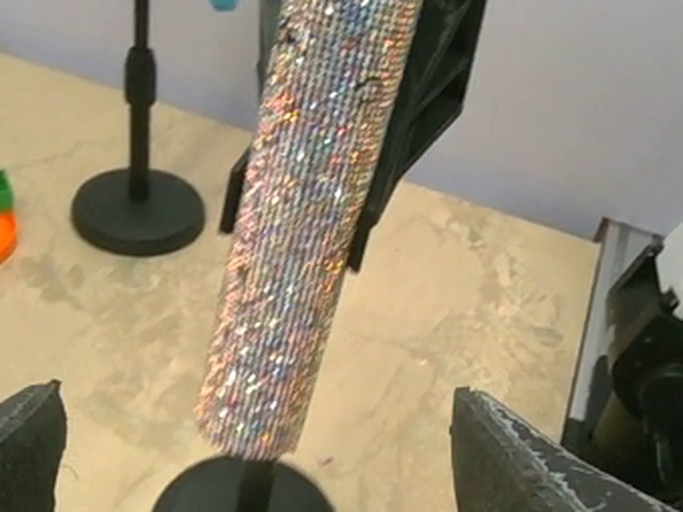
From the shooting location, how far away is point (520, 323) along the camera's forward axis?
688 millimetres

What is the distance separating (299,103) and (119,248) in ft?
1.531

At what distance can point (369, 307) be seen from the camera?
0.676m

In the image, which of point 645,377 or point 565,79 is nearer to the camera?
point 645,377

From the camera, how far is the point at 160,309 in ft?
2.081

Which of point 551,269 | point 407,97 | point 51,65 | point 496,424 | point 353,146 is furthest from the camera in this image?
point 51,65

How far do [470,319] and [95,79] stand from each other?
503mm

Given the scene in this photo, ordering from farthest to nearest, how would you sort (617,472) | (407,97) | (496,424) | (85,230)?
(85,230) → (617,472) → (407,97) → (496,424)

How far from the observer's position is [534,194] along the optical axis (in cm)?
82.7

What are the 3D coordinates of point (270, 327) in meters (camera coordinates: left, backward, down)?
(0.022, -0.262, 0.022)

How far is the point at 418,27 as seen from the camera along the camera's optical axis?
262 millimetres

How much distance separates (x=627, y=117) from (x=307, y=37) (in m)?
0.589

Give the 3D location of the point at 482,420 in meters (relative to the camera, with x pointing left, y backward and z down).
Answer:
(-0.020, -0.125, 0.024)

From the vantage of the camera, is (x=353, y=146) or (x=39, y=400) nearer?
(x=39, y=400)

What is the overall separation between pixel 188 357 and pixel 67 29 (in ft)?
1.563

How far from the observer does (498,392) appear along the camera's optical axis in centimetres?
62.1

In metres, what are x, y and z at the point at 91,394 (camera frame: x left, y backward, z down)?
(0.164, -0.560, 0.090)

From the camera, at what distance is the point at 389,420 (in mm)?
586

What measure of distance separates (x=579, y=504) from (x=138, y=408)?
494 millimetres

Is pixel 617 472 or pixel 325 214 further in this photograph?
pixel 617 472

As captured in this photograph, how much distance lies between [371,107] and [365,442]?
362 mm

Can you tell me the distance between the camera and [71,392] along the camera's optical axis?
21.91 inches

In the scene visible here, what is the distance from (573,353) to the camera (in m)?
0.671
